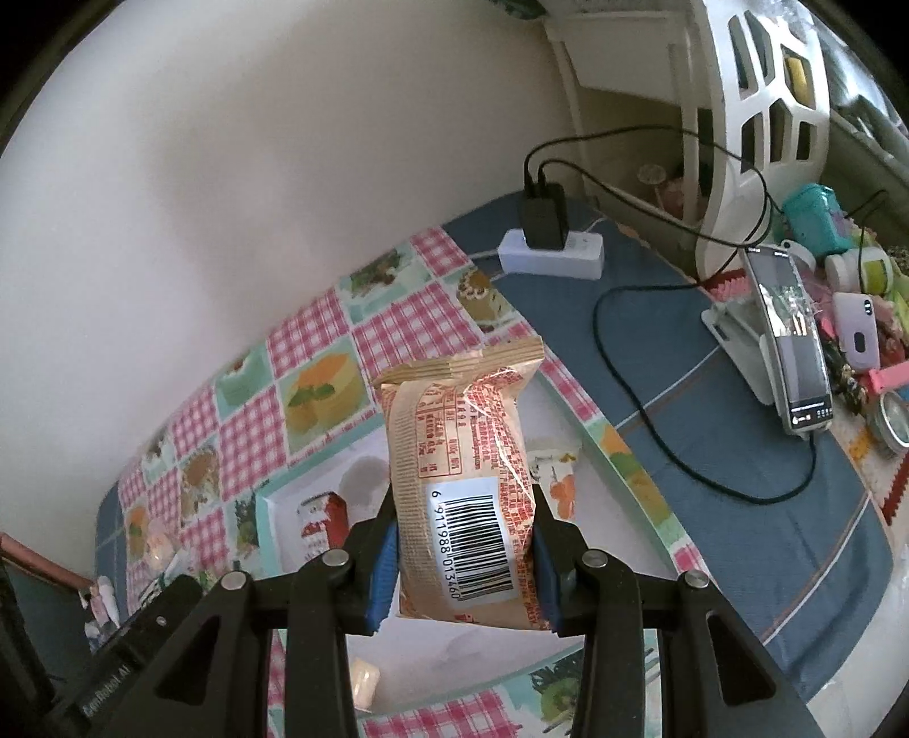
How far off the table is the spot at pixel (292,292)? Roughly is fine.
Its height is 35 millimetres.
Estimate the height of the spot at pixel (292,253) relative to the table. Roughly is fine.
It's 85 millimetres up.
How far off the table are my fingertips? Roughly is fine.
I'd estimate 131 millimetres.
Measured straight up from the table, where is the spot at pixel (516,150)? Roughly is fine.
It's 67 millimetres up.
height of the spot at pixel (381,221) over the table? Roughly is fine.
It's 53 millimetres up.
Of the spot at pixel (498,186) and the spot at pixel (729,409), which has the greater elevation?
It's the spot at pixel (498,186).
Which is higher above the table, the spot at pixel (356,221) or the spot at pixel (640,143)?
It's the spot at pixel (356,221).
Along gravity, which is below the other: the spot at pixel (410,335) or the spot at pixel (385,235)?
It's the spot at pixel (410,335).
